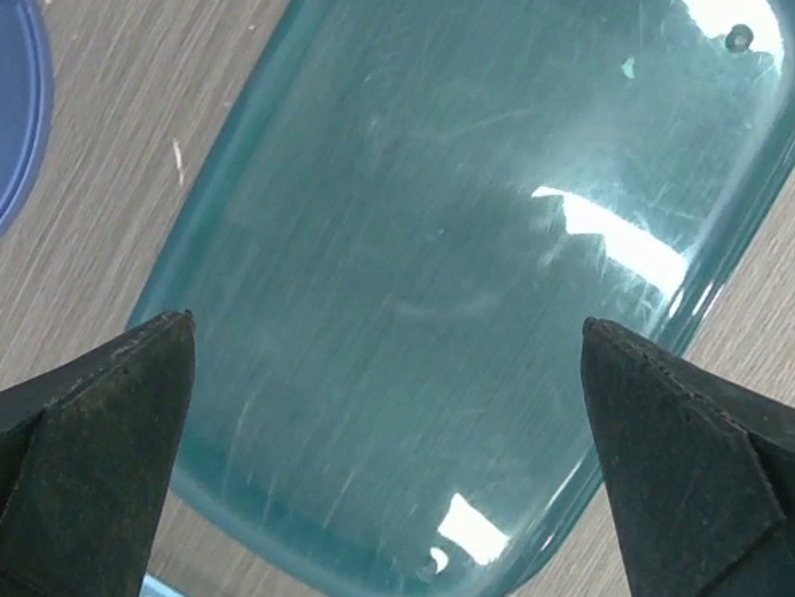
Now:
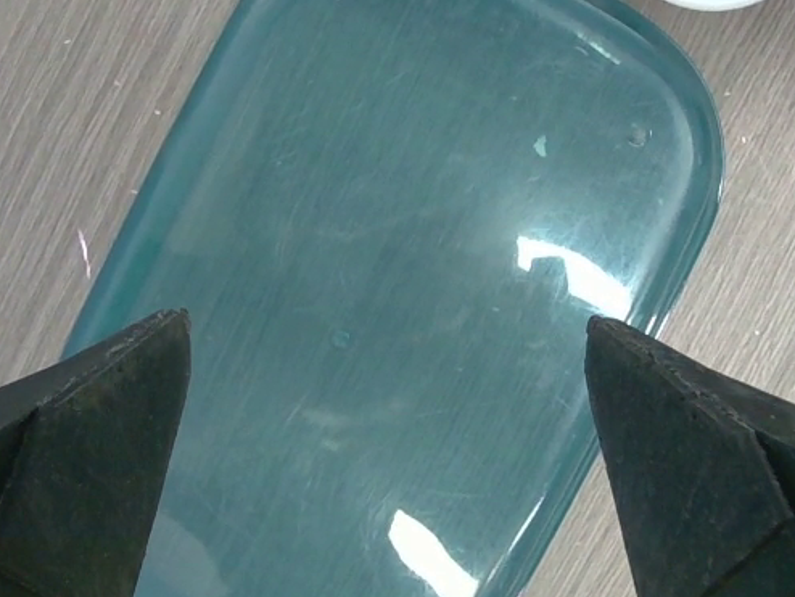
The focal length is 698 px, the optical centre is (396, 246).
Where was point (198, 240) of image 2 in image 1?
[298, 137]
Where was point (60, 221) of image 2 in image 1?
[156, 131]
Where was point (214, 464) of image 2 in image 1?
[306, 350]
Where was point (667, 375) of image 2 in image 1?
on the gripper
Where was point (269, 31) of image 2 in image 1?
out of view
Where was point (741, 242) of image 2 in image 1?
out of view
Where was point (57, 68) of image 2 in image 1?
out of view
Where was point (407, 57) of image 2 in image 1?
out of view
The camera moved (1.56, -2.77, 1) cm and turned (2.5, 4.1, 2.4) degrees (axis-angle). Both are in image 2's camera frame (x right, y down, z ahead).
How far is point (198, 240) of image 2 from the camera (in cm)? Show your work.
Same point in image 1: (298, 137)
Lens distortion: small
Corrected for the turn = (298, 137) rotated by (-2.5, -4.1, -2.4) degrees = (243, 172)
Shift in y = 172 - 240 = -68 px
Pixels from centre = 172 - 246 = -74 px
Depth = (focal length × move down - pixels from centre × move ahead) / shift = (698 × (-2.77) - (-74) × 1) / (-68) = (-1933.46 - (-74)) / (-68) = -1859.46 / (-68) = 27.3 cm
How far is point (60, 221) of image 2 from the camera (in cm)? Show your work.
Same point in image 1: (156, 131)
Lens distortion: small
Corrected for the turn = (156, 131) rotated by (-2.5, -4.1, -2.4) degrees = (96, 171)
Shift in y = 171 - 221 = -50 px
Pixels from centre = 171 - 246 = -75 px
Depth = (focal length × move down - pixels from centre × move ahead) / shift = (698 × (-2.77) - (-75) × 1) / (-50) = (-1933.46 - (-75)) / (-50) = -1858.46 / (-50) = 37.2 cm
